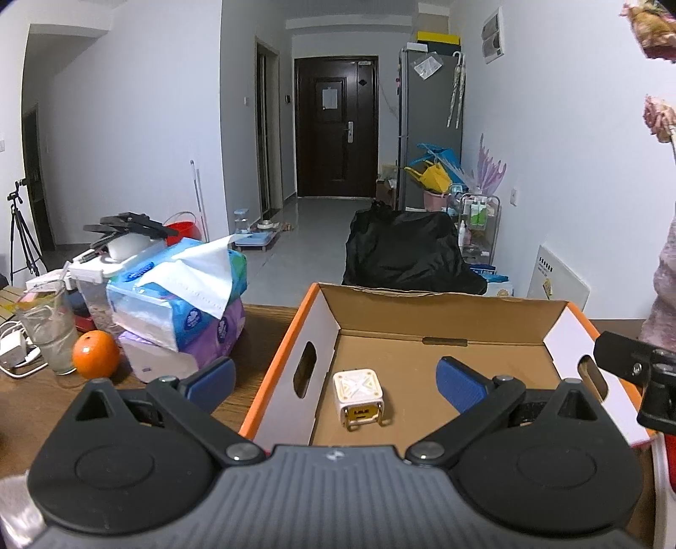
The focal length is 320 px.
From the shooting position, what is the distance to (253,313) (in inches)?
17.29

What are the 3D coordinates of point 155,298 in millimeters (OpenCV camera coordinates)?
(-159, 15, 244)

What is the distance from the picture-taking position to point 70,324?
0.978 ft

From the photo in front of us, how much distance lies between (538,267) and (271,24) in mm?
3775

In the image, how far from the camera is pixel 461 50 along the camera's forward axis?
2092 millimetres

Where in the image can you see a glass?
[46,334]

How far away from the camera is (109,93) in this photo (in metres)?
2.018

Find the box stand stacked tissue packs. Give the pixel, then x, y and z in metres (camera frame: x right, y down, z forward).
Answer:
(182,304), at (-0.138, 0.020, 0.258)

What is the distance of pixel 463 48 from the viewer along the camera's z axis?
6.661 ft

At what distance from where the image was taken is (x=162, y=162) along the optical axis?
7.601 feet

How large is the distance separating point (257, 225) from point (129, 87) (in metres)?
1.911

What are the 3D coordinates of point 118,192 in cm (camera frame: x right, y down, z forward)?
(-212.7, -86.9, 246.0)

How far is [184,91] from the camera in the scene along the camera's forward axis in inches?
80.02

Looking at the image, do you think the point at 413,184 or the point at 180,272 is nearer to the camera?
the point at 180,272

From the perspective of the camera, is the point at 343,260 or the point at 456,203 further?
the point at 343,260

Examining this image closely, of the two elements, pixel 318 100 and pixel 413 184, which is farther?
pixel 318 100

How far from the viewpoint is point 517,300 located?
0.336 metres

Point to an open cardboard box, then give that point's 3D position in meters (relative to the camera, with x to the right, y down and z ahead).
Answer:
(444, 313), at (0.128, 0.037, 0.360)

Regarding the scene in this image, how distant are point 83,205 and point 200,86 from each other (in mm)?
1897

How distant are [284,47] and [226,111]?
2029mm
